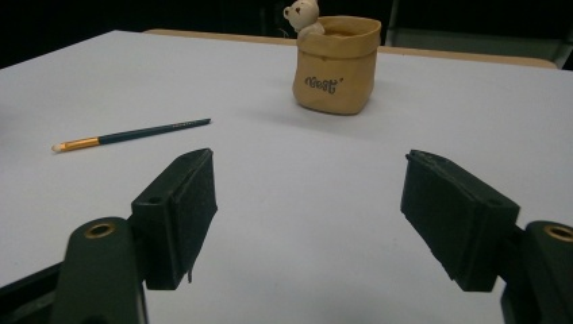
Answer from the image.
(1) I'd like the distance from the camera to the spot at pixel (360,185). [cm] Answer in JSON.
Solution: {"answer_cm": 21.7}
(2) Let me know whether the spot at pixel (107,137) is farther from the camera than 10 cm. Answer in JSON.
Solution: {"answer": true}
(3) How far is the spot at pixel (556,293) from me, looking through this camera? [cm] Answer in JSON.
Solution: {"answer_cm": 5.2}
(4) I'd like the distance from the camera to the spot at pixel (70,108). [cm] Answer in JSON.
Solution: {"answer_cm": 35.2}
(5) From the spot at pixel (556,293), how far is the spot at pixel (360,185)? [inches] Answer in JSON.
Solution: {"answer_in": 6.5}
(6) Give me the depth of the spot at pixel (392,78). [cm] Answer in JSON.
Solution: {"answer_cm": 35.6}
